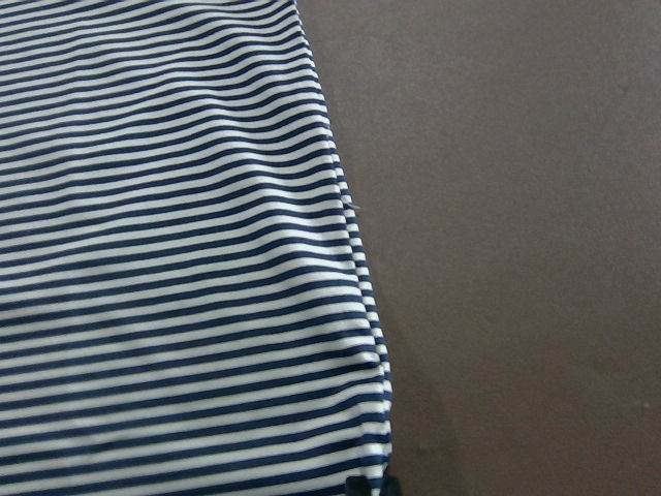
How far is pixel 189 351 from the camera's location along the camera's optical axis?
0.560ft

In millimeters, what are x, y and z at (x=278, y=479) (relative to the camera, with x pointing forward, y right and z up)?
(152, -17, -74)

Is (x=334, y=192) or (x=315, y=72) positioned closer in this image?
(x=334, y=192)

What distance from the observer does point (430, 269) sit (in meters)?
0.181

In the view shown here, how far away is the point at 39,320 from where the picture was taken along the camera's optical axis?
0.590 ft

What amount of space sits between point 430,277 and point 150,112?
141mm

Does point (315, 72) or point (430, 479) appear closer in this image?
point (430, 479)

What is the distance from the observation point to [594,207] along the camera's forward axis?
0.606 ft

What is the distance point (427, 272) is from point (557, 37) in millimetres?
127

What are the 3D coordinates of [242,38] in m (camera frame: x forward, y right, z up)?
(0.221, -0.041, 0.096)

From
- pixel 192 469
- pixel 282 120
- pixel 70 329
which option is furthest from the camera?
pixel 282 120

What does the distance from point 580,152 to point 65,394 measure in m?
0.217

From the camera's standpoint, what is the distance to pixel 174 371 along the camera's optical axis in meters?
0.168

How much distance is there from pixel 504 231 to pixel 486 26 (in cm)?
10.2

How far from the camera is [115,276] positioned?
0.183 meters

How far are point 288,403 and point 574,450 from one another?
3.75 inches

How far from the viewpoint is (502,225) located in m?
0.185

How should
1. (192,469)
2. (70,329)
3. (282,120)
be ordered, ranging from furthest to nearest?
(282,120), (70,329), (192,469)

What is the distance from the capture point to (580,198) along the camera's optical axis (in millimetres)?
186

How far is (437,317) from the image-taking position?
0.174m

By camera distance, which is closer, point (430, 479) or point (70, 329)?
point (430, 479)

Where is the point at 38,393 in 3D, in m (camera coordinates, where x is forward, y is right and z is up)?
(0.170, -0.105, -0.052)
